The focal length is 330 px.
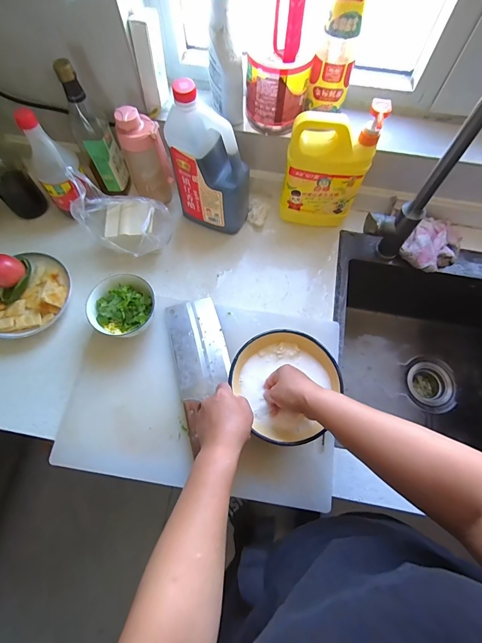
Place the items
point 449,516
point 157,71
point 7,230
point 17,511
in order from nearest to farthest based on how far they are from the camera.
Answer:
point 449,516 < point 157,71 < point 7,230 < point 17,511

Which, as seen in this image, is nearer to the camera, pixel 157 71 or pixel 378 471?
pixel 378 471

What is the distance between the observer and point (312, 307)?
643mm

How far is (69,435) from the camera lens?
532 millimetres

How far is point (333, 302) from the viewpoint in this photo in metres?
0.648

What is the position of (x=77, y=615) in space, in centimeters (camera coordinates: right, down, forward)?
(-62.0, 111.0, 122.9)

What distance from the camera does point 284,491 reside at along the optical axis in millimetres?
500

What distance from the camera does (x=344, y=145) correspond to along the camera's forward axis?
0.551 meters

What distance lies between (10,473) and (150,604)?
1.237 m

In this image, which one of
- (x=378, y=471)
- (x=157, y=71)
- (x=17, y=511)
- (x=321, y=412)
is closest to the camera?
(x=378, y=471)

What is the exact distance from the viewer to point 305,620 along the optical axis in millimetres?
218

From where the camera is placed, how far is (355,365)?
2.650ft

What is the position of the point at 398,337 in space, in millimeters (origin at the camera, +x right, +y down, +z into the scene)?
(460, 47, 948)

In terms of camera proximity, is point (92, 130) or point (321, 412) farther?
point (92, 130)

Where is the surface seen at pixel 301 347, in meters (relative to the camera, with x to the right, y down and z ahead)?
(0.101, 0.044, 0.540)

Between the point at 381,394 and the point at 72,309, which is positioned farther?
the point at 381,394

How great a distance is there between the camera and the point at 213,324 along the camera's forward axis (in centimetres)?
61.0

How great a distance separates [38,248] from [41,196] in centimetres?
11.4

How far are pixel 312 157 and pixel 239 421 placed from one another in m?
0.460

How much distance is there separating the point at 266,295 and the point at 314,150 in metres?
0.268

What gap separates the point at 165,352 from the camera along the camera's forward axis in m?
0.596

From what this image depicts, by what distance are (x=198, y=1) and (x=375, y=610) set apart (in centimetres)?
88.7

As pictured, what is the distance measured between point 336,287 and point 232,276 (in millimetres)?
212
